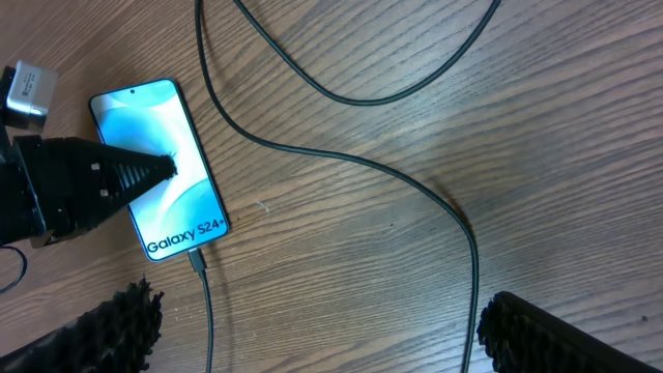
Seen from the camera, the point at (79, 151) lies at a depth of 241 mm.
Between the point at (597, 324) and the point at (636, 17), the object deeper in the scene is the point at (597, 324).
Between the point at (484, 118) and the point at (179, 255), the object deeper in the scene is the point at (179, 255).
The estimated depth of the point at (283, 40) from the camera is 278 mm.
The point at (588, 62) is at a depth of 215 mm.
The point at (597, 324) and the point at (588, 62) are 183 mm apart.
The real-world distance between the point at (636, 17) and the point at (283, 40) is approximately 238 mm.
